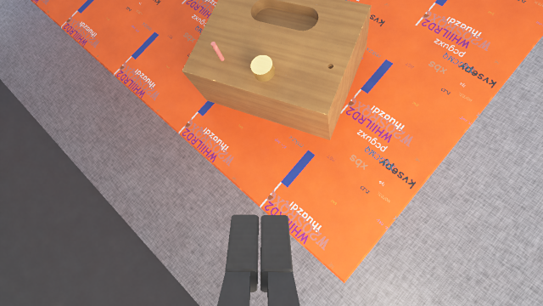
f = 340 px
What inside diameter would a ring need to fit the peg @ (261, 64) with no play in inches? 0.9
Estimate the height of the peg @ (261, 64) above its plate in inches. 0.6
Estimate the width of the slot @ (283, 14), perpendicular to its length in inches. 1.3
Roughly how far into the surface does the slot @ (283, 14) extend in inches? 0.6
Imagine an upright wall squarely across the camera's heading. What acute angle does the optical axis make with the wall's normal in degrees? 69
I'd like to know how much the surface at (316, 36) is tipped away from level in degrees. 0
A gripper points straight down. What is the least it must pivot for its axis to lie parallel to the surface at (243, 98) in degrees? 0
